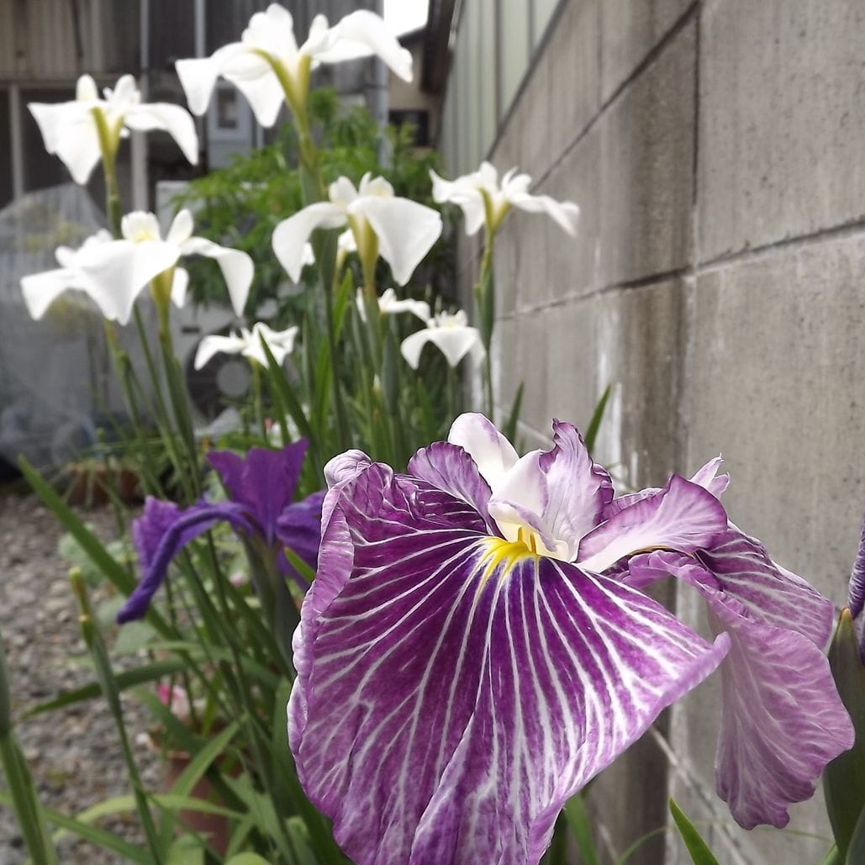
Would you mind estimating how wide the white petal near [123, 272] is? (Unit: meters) 0.052 m, roughly.
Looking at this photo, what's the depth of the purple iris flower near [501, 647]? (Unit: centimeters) I'd estimate 39.5 cm.
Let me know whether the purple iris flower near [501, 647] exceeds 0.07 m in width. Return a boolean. true
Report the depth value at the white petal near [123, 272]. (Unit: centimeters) The depth is 78.9 cm.
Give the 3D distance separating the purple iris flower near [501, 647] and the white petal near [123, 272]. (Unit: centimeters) They're about 47.0 cm apart.
